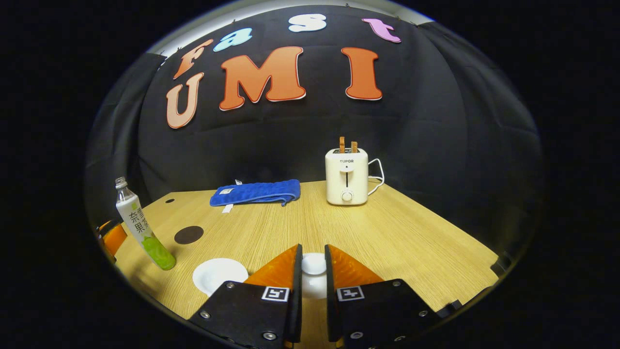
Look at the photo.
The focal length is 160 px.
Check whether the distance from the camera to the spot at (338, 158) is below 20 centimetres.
No
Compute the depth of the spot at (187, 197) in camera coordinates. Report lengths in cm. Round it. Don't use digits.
Fifty-eight centimetres
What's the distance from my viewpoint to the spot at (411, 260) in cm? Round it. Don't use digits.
Eighteen centimetres
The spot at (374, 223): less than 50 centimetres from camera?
Yes
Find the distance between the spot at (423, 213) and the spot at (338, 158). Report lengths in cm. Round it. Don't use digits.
Twenty-nine centimetres
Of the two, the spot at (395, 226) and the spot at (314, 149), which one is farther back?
The spot at (314, 149)
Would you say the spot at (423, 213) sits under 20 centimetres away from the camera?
No
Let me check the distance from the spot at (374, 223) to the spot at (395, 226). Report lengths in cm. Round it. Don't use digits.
Five centimetres
